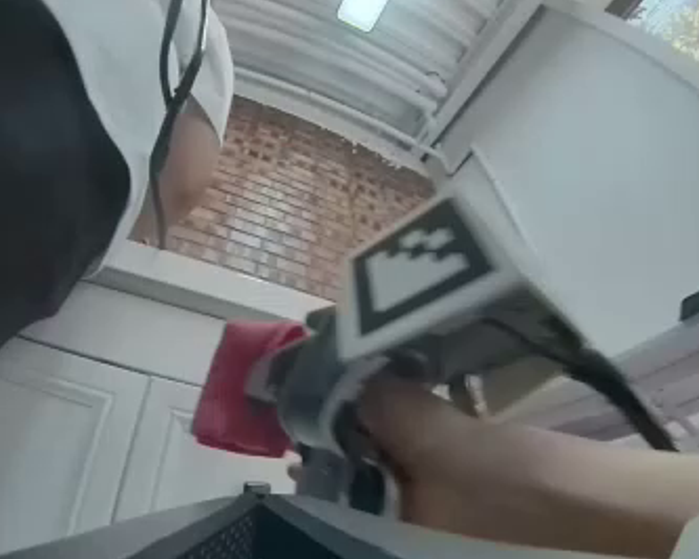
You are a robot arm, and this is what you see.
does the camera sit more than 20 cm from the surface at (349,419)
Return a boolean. False
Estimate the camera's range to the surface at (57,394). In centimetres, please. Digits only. 21.6
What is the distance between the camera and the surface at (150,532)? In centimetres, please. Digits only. 5.2
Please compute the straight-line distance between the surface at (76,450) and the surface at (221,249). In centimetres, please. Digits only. 89.7
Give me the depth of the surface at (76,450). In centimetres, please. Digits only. 19.7
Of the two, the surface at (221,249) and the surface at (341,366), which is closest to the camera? surface at (341,366)
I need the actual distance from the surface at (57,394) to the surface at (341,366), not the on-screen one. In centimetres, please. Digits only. 30.7
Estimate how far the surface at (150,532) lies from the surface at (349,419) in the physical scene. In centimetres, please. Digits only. 9.9
